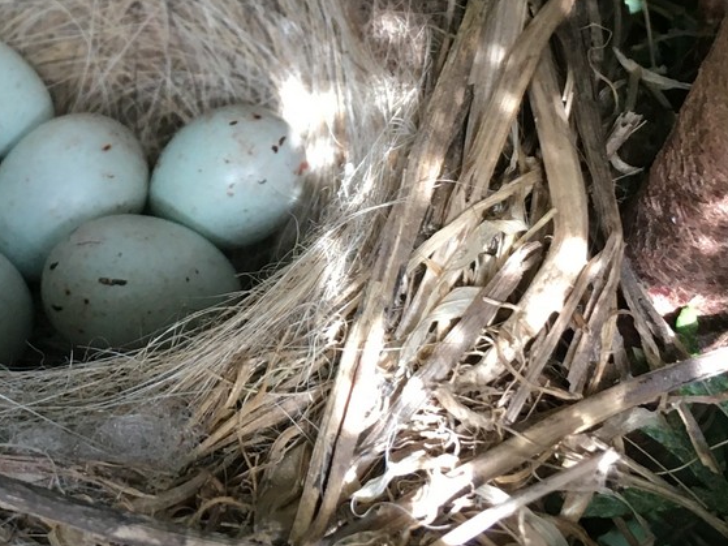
Input: Guess how far the speckled egg at [129, 279] is from the lens. In mm, please.
Output: 185
Input: How far off is the surface at [99, 194] from whoever took this picture? In mm, please.
Output: 196
Input: Is the clutch of eggs out past 500 millimeters from the camera?
Output: no
Input: What's the range from the camera to the surface at [99, 249]? In mm, please.
Output: 187
Input: Compute the depth of the surface at [369, 464] in camera coordinates. In mm, please.
Output: 149
Input: In this picture, how far from the camera is the surface at [425, 243]? In mm, please.
Output: 155
